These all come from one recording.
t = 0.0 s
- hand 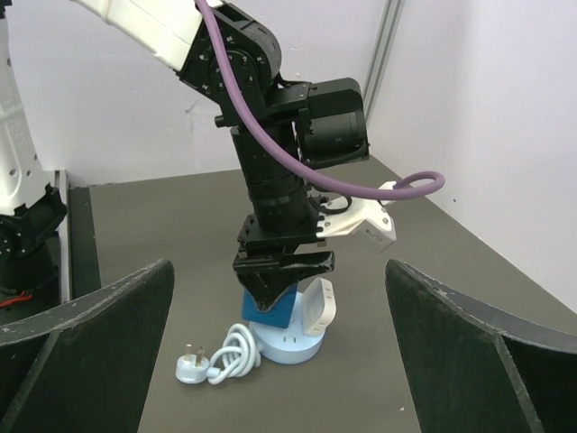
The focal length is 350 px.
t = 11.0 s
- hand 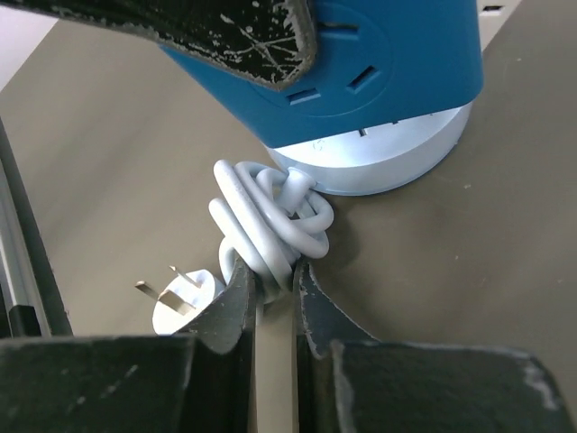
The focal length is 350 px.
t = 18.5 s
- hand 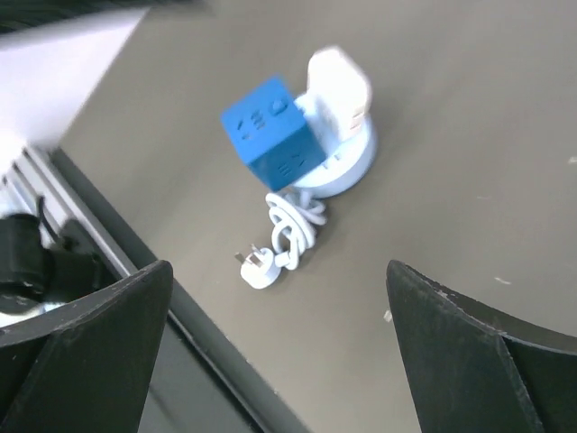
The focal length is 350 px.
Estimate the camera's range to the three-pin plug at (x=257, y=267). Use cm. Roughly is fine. around 33 centimetres
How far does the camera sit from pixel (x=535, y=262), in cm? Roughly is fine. around 26 centimetres
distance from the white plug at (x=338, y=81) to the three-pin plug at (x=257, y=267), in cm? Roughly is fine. around 17 centimetres
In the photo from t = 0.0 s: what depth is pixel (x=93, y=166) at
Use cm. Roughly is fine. around 75 centimetres
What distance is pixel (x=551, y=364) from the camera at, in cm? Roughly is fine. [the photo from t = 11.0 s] around 12 centimetres
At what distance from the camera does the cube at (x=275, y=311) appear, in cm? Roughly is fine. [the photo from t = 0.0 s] around 43 centimetres
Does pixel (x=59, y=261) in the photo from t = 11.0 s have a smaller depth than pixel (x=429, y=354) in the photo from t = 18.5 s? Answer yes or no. no
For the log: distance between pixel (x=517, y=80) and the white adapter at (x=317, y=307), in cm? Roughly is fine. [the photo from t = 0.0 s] around 54 centimetres
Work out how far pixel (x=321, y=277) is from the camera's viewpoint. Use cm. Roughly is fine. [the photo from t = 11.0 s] around 16 centimetres
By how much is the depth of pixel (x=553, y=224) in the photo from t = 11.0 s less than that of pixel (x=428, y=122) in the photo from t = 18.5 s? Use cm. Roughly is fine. 19 centimetres
